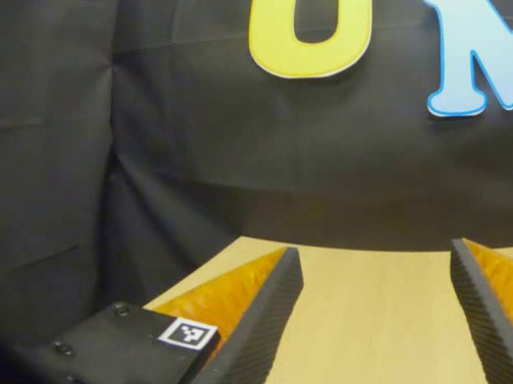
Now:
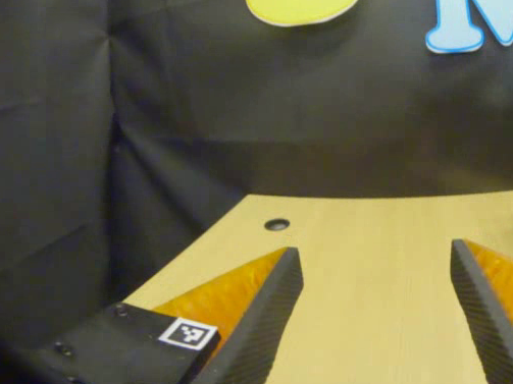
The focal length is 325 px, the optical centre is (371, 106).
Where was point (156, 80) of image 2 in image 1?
[156, 117]
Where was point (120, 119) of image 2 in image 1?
[118, 150]
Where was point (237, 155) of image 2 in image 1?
[232, 199]
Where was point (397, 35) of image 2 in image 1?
[399, 94]
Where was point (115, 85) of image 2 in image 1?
[116, 114]
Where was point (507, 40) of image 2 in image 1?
[510, 104]
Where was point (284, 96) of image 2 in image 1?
[281, 147]
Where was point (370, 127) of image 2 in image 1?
[366, 184]
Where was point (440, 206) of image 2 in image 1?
[431, 264]
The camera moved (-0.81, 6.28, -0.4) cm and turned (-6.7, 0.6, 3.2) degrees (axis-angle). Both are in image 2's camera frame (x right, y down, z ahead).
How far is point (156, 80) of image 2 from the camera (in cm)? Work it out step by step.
Same point in image 1: (156, 117)
Lens distortion: too large to triangulate
Estimated depth ≈ 82.5 cm
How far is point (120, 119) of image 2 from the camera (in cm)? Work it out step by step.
Same point in image 1: (118, 150)
Lens distortion: too large to triangulate
Estimated depth ≈ 86.8 cm
